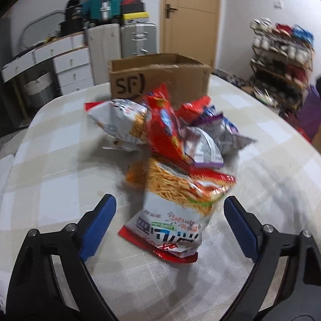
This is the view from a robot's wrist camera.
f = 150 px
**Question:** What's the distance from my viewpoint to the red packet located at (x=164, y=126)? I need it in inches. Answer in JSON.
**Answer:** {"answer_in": 5.3}

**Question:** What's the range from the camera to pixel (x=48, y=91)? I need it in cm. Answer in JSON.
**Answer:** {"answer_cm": 134.4}

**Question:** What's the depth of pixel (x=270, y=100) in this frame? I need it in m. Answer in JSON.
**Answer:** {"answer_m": 0.918}

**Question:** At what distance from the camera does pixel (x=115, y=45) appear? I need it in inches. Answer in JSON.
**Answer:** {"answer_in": 48.9}

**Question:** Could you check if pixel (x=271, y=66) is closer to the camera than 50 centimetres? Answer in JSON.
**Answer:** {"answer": false}

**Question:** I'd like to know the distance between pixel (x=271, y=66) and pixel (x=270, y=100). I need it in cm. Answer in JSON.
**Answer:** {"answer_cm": 95.2}

